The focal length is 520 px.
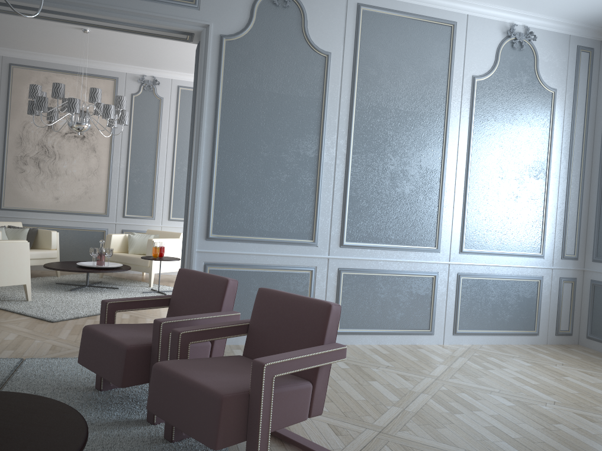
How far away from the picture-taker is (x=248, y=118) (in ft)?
12.2

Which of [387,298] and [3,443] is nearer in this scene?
[3,443]

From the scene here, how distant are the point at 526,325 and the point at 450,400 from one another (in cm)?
187

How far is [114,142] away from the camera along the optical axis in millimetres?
6907

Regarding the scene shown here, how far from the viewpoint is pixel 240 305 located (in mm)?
3770

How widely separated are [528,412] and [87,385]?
233cm

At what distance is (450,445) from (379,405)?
1.64 feet

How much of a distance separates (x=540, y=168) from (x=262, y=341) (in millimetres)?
3214

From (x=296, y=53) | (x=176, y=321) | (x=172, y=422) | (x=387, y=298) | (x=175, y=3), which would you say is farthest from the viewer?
(x=387, y=298)

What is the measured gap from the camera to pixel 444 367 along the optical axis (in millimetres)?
3569

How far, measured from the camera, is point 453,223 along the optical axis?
4.22m

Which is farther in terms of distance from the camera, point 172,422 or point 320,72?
point 320,72

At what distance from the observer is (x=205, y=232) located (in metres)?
3.68

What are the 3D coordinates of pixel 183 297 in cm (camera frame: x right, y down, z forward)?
(-63, 38, 281)

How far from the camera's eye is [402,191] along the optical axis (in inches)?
161

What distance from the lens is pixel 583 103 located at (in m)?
4.52

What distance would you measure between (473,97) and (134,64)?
4517mm

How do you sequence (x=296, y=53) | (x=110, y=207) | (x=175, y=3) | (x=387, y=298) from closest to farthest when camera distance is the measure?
(x=175, y=3) < (x=296, y=53) < (x=387, y=298) < (x=110, y=207)

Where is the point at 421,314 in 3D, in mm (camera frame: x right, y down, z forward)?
(957, 703, 4174)

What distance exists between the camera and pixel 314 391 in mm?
2060

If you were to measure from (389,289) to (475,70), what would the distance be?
6.21 ft

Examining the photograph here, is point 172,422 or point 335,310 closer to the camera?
point 172,422

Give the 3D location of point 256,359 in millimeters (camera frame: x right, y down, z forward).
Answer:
(-155, 462, 1813)
